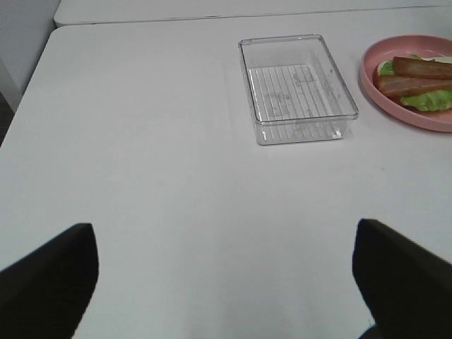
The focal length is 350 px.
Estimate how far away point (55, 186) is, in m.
0.44
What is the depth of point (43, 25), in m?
0.66
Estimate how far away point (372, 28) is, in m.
0.66
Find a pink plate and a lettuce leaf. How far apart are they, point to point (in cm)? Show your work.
Pink plate: pixel (427, 46), depth ≈ 58.9 cm
Lettuce leaf: pixel (436, 100), depth ≈ 49.4 cm
Difference across the image ≈ 11.4 cm
Depth difference = 58.9 - 49.4 = 9.5 cm
Distance = sqrt(difference across the image^2 + depth difference^2) = sqrt(11.4^2 + 9.5^2) = 14.8 cm
